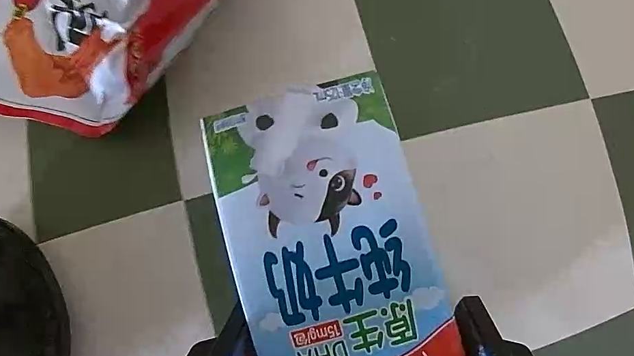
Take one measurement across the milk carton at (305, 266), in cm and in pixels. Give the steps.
Real size ~ 4.8 cm
Edges: (235, 288), (427, 228)
Size in the image = sqrt((427 - 235)**2 + (288 - 228)**2) = 201 px
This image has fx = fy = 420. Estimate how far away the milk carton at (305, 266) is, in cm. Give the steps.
Distance from the camera = focal length * real size / size in the image = 420 * 4.8 / 201 = 10.0 cm
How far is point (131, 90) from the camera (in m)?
0.12
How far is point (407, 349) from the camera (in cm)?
9.2
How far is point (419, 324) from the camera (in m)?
0.09
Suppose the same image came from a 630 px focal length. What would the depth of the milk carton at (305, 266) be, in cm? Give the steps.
Distance from the camera = focal length * real size / size in the image = 630 * 4.8 / 201 = 15.0 cm
